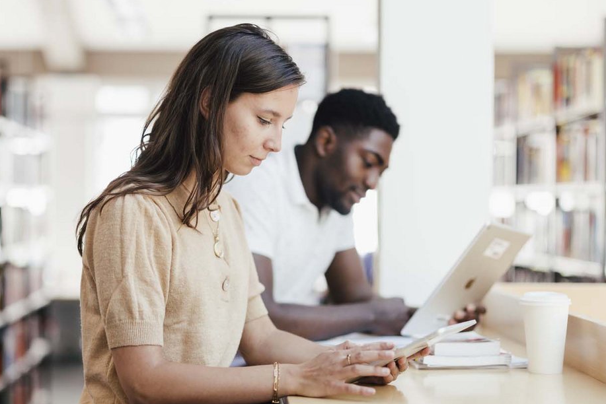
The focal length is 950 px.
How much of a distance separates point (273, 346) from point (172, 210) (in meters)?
0.41

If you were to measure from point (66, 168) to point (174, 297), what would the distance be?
8.39 metres

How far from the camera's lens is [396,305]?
228 centimetres

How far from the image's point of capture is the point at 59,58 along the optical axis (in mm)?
9337

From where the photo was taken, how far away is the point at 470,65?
2795 mm

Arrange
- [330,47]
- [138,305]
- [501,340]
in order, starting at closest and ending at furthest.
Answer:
[138,305]
[501,340]
[330,47]

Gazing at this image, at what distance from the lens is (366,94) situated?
2391 millimetres

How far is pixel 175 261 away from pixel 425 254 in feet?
4.96

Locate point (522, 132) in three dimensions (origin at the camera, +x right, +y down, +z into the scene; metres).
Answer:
(1.43, -0.45, 6.39)

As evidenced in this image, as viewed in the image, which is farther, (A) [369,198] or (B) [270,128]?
(A) [369,198]

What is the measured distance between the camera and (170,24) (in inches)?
365

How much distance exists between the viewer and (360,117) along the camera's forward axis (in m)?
2.34

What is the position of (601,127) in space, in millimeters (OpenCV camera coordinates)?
(1464, -366, 4836)

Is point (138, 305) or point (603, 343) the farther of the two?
point (603, 343)

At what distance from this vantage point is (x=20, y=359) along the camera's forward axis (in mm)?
5327

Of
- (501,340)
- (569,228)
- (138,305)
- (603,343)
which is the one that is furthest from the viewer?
(569,228)

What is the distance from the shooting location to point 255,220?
2.09 meters

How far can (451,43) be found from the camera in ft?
9.18

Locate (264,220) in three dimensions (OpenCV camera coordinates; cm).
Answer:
(-9, 4, 210)

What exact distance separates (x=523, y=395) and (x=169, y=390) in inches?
24.6

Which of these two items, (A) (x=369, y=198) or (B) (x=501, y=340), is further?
(A) (x=369, y=198)

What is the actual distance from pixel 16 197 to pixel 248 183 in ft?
12.2

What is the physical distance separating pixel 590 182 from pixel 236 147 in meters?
3.91
